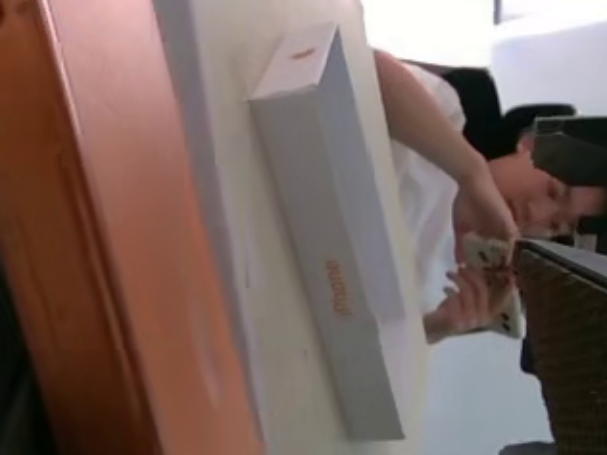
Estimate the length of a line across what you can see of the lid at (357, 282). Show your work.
Physical span ≈ 20.5 cm
Endpoints: (286, 37), (402, 437)
Apparent span = √((402 - 286)² + (437 - 37)²) = 416 px
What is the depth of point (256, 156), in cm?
29.9
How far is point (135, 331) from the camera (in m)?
0.064
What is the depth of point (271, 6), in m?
0.369
